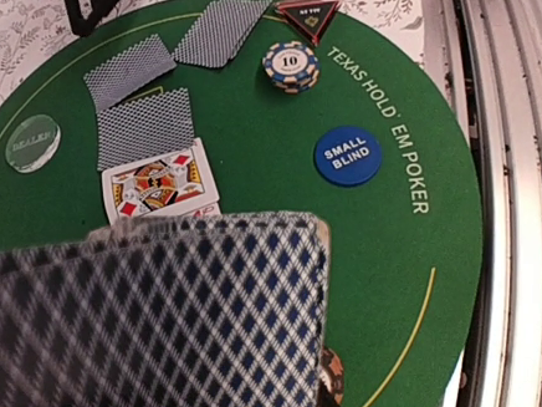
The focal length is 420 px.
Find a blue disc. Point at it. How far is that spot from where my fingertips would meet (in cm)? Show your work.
Where the fingertips would meet: at (223, 392), depth ≈ 9.4 cm
Blue disc: at (347, 156), depth ≈ 28.9 cm
Forward = object depth - fingertip depth = 28.9 - 9.4 = 19.5 cm
Right of the fingertips ≈ 8.8 cm
Down from the fingertips ≈ -6.7 cm
Distance = √(forward² + right² + down²) = √(19.5² + 8.8² + (-6.7)²) = 22.4 cm
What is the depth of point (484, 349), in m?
0.211
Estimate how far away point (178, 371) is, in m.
0.053
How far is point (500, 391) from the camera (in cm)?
19.6
